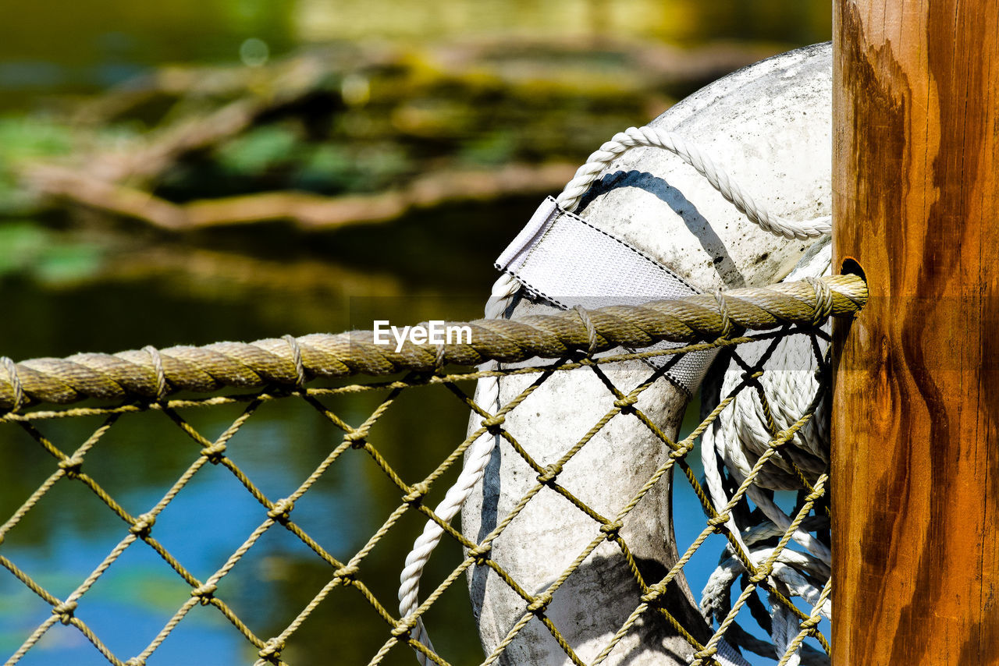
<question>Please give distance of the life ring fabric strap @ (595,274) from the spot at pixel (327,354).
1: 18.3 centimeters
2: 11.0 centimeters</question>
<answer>1</answer>
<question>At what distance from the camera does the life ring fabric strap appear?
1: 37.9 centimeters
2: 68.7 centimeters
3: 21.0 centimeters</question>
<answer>2</answer>
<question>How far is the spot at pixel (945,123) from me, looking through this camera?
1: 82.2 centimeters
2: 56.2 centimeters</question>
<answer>2</answer>
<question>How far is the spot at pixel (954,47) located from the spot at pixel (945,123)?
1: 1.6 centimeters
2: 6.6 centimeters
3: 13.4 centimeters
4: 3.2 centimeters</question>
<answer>4</answer>
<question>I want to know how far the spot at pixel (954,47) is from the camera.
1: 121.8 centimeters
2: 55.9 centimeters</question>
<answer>2</answer>
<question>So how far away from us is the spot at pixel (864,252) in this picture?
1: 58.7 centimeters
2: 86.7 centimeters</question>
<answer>1</answer>
